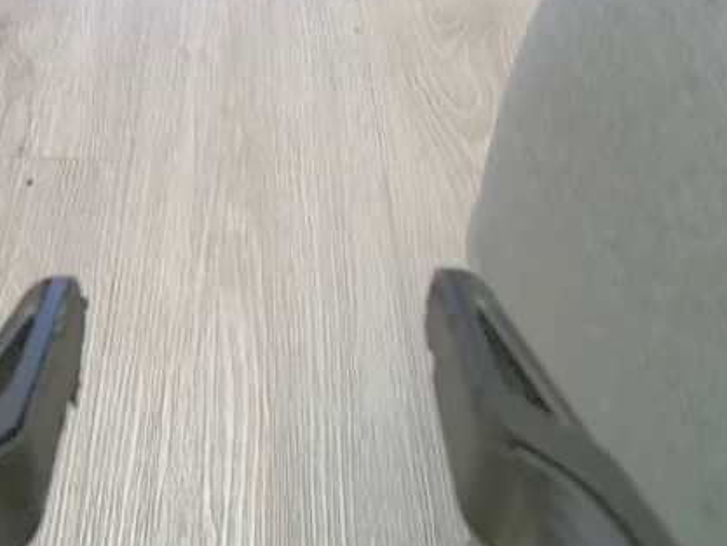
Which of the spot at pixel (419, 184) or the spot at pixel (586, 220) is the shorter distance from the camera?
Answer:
The spot at pixel (586, 220)
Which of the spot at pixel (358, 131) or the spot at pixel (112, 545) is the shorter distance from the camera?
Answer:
The spot at pixel (112, 545)
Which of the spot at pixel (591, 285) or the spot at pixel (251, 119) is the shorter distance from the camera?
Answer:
The spot at pixel (591, 285)
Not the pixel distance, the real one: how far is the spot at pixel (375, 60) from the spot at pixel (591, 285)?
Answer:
Approx. 474 mm
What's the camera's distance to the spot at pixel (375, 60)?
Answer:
Approx. 729 mm
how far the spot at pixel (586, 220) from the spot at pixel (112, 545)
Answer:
Approx. 294 mm
